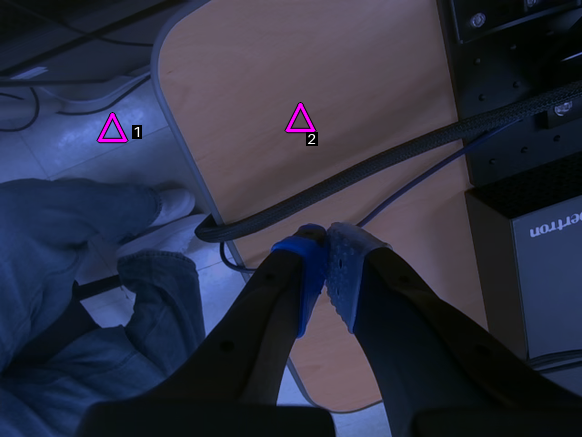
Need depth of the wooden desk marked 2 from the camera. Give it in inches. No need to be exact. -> Roughly 12 inches from the viewpoint.
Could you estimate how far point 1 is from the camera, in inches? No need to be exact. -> About 39 inches.
